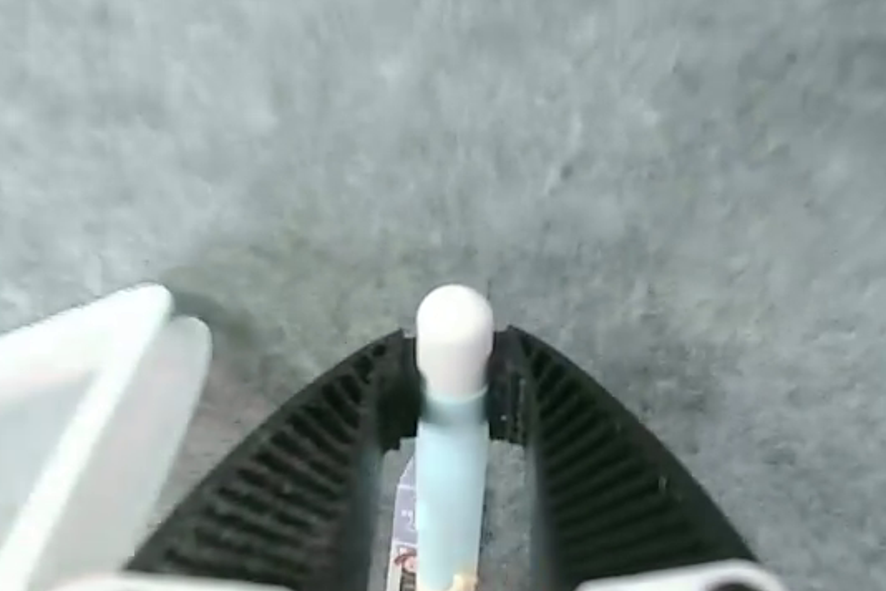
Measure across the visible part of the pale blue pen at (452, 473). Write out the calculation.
Real size ≈ 1.3 cm
Edges: (415, 473), (485, 474)
Apparent size = sqrt((485 - 415)^2 + (474 - 473)^2) = 70 px
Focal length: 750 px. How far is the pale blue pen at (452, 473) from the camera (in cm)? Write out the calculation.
Distance = focal length * real size / apparent size = 750 * 1.3 / 70 = 13.9 cm
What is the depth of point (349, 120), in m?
0.183
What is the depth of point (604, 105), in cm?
17.4
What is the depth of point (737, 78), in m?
0.169
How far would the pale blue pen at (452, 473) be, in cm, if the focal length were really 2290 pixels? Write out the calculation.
Distance = focal length * real size / apparent size = 2290 * 1.3 / 70 = 42.5 cm
